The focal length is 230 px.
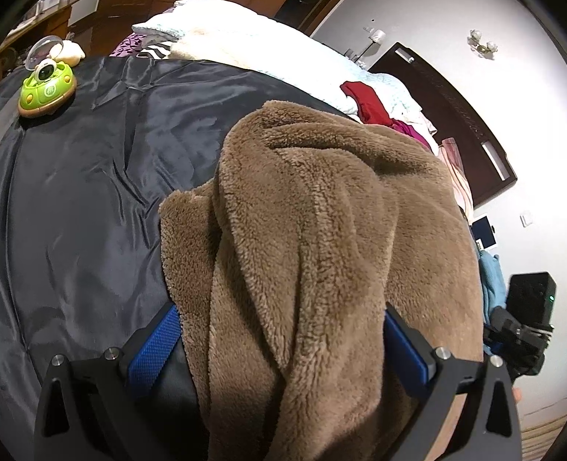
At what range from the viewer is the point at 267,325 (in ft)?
0.247

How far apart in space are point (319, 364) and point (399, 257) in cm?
7.3

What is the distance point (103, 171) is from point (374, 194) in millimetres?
168

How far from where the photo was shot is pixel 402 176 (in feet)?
0.441

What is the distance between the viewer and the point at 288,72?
2.352 feet

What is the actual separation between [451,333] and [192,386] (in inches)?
5.78

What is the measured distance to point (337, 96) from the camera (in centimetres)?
85.6

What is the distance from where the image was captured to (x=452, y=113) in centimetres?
124.7

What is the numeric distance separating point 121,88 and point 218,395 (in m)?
0.255

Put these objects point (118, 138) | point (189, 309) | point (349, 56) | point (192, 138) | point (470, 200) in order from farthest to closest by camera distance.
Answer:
1. point (349, 56)
2. point (470, 200)
3. point (192, 138)
4. point (118, 138)
5. point (189, 309)

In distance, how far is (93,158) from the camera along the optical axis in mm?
112

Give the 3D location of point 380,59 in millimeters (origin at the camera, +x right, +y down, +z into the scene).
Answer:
(1047, -1840, 1750)

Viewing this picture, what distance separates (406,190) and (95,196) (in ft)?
0.653

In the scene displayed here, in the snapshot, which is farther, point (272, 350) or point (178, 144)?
point (178, 144)

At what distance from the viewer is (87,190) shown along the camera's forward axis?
0.103 meters

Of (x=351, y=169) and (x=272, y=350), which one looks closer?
(x=272, y=350)

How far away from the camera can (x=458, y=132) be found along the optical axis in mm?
1234

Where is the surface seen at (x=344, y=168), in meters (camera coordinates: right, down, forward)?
(0.028, -0.029, 0.101)

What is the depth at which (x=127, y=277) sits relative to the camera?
101 millimetres

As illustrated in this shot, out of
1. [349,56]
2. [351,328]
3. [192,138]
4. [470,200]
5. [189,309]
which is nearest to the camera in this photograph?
[351,328]

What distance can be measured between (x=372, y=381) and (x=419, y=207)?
104 millimetres

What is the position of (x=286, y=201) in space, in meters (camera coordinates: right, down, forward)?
(0.001, -0.012, 0.091)

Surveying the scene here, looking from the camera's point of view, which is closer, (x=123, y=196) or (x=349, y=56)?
(x=123, y=196)
